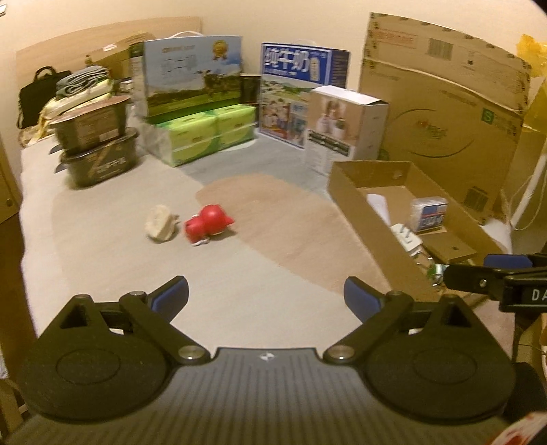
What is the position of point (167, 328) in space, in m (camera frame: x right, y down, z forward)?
(-0.031, 0.035, 0.069)

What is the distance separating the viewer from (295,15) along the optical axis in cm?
105.6

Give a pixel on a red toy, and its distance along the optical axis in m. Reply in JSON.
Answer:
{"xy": [209, 221], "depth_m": 0.357}

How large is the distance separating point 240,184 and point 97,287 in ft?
1.056

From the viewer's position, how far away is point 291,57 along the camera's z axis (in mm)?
543

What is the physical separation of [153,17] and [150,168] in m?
1.435

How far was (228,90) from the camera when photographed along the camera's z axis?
0.611m

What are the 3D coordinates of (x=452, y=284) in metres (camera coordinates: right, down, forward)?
(0.137, 0.050, 0.147)

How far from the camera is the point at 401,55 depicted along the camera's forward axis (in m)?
0.410

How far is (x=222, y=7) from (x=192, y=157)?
1.484 metres

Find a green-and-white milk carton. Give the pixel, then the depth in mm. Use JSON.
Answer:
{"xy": [191, 74], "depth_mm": 512}

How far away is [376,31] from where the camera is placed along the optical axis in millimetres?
422

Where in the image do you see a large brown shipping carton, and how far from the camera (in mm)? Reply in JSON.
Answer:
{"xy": [441, 113], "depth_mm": 407}

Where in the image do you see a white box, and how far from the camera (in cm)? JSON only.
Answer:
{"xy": [345, 125], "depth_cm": 45.4}

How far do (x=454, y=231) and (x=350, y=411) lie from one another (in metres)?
0.492

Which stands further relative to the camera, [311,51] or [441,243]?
[311,51]

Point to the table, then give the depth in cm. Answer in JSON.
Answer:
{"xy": [103, 246], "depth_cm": 34.0}

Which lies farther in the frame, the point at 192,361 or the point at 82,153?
the point at 82,153

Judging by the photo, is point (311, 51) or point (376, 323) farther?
point (311, 51)

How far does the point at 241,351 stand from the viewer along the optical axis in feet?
0.200

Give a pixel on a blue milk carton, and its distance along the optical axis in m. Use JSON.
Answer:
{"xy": [301, 92], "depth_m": 0.576}

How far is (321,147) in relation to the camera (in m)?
0.520

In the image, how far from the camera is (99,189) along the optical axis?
46.6 cm
